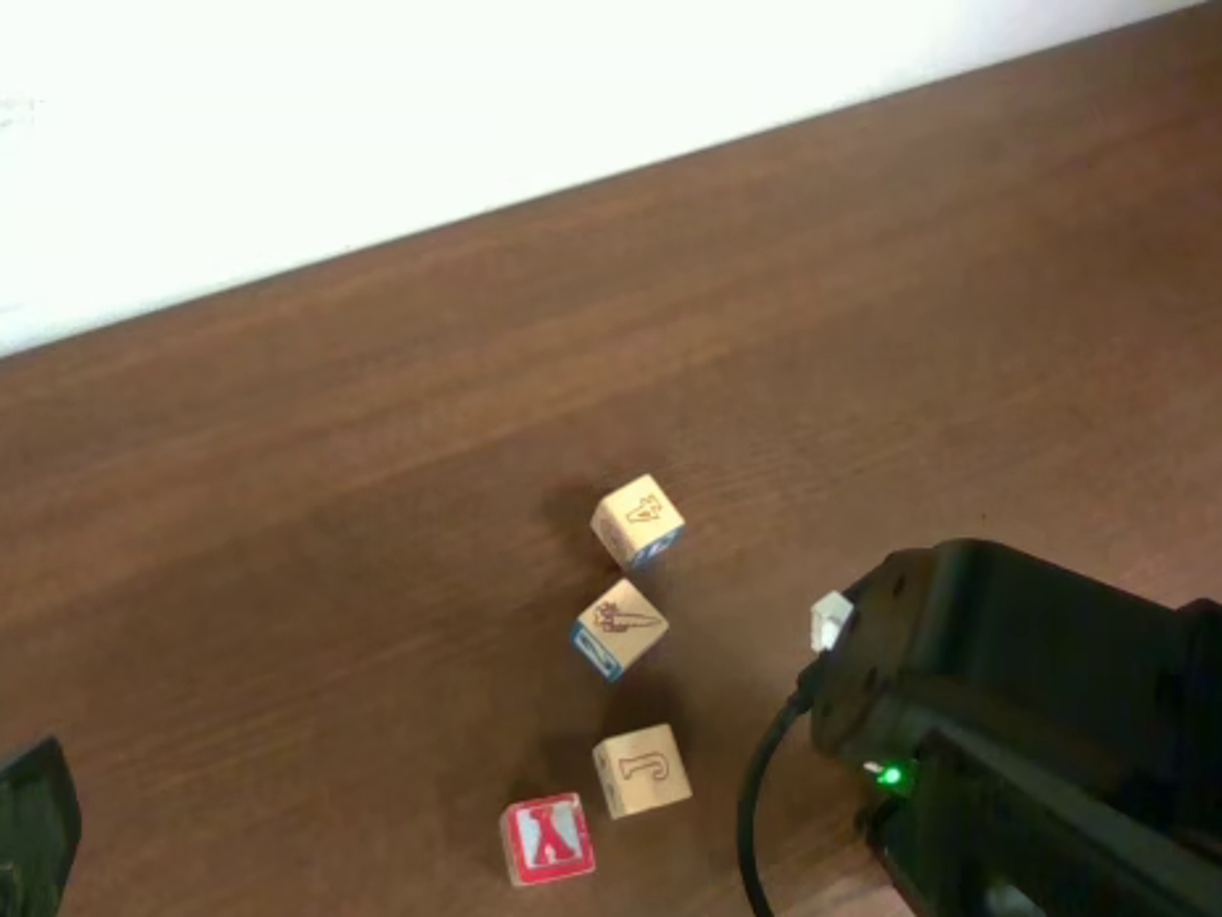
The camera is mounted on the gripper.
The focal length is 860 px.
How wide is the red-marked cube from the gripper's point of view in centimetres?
3.3

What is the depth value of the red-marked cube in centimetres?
33.8

